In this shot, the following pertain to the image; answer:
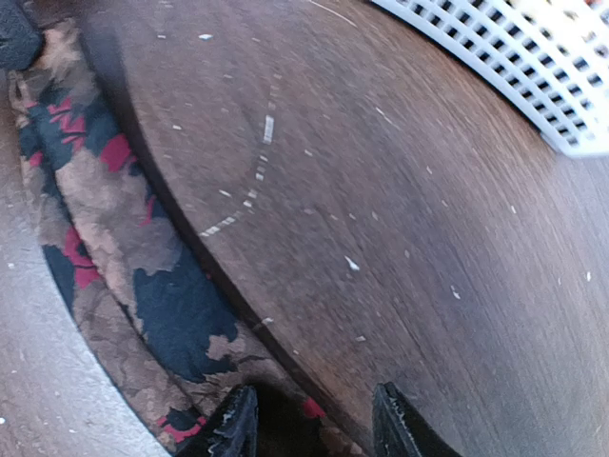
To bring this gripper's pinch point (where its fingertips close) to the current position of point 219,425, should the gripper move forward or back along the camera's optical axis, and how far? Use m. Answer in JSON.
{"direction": "back", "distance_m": 0.025}

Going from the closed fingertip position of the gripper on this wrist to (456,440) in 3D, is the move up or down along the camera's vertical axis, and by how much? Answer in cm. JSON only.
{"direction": "down", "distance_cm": 3.7}

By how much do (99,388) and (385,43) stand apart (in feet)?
0.66

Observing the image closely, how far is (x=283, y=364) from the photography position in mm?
103

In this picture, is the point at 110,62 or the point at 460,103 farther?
the point at 460,103

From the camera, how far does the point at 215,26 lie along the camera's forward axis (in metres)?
0.13

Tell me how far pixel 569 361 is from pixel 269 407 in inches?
6.41

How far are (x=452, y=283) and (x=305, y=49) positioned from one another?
0.12m

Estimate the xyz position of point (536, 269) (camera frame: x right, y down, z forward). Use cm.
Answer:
(11.6, 2.2, 13.6)

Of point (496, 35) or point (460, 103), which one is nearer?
point (496, 35)

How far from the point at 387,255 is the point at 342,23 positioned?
0.12 m

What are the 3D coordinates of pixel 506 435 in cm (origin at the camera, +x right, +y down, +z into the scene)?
(9.5, 10.0, 11.2)

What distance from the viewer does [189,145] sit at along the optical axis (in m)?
0.12

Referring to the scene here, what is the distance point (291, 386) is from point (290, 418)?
0.039 feet

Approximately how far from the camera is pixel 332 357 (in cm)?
10.7

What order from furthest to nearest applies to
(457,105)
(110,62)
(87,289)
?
1. (457,105)
2. (110,62)
3. (87,289)

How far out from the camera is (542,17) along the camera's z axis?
0.09 metres

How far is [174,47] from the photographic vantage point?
0.408 ft

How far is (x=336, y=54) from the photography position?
140 mm

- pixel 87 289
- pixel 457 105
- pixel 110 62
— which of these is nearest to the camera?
pixel 87 289

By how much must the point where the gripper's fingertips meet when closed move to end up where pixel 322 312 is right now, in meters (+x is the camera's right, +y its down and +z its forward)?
(0.003, -0.025, 0.018)

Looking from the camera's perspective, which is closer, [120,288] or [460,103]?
[120,288]

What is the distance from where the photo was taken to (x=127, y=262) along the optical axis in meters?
0.09

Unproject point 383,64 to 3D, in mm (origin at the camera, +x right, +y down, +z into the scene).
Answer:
(37, -81, 145)

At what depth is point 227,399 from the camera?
80mm

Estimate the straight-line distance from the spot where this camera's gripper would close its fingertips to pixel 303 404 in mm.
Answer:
9

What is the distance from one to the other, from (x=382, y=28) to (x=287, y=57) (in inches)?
2.45
